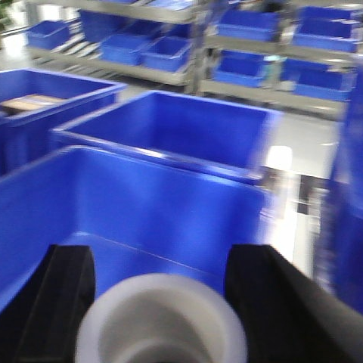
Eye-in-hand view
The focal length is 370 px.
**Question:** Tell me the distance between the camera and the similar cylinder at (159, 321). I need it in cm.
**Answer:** 11 centimeters

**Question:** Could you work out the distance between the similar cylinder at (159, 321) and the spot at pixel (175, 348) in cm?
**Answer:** 1 centimeter

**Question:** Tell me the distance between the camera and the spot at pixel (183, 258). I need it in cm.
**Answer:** 61 centimeters

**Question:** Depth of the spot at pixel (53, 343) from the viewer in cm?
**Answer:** 8 centimeters

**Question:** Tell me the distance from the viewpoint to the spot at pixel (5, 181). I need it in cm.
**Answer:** 44 centimeters

